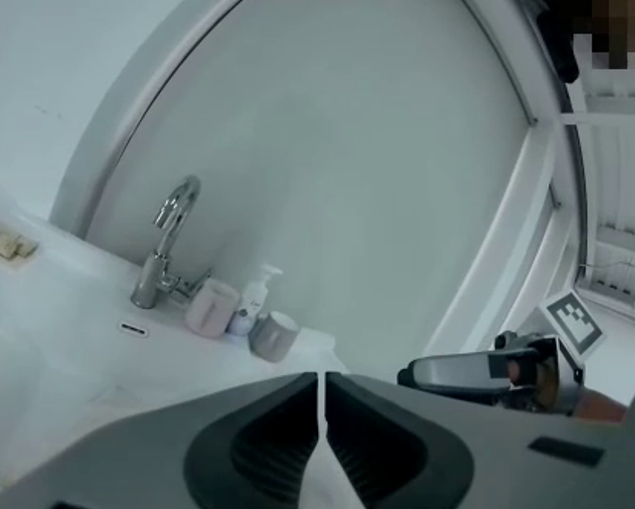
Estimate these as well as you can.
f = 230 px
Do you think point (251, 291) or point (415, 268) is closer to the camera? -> point (251, 291)
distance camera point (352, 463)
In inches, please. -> 3.1
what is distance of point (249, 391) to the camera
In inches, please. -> 3.3
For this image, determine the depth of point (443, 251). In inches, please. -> 41.2
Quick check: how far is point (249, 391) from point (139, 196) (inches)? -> 23.7
